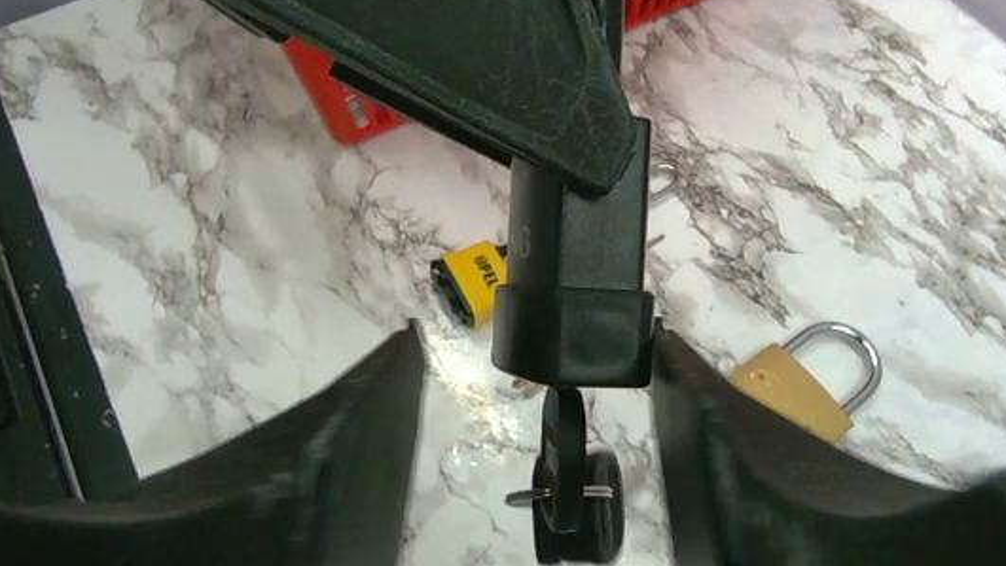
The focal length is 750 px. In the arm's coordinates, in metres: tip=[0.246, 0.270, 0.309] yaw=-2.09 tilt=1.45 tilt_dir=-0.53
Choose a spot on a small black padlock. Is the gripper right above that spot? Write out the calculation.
Small black padlock: pixel (573, 513)
Spot straight below the gripper: (535, 350)
Gap right in the picture: about 0.008 m
Gap up in the picture: about -0.029 m
Picture right, in the arm's axes = (cos(yaw), sin(yaw)) = (cos(-2.09), sin(-2.09)) = (-0.496, -0.868)
Picture up, in the arm's axes = (-sin(yaw), cos(yaw)) = (0.868, -0.496)
Move = gap right * picture right + gap up * picture up = 0.008 * (-0.496, -0.868) + (-0.029) * (0.868, -0.496) = (-0.029, 0.007) m
New position = tip + move = (0.246, 0.270) + (-0.029, 0.007) = (0.217, 0.277) m
Distance to move = sqrt((-0.029)^2 + 0.007^2) = 0.030 m
Lined up (within 0.02 m)? 0.030 >= 0.02, so no
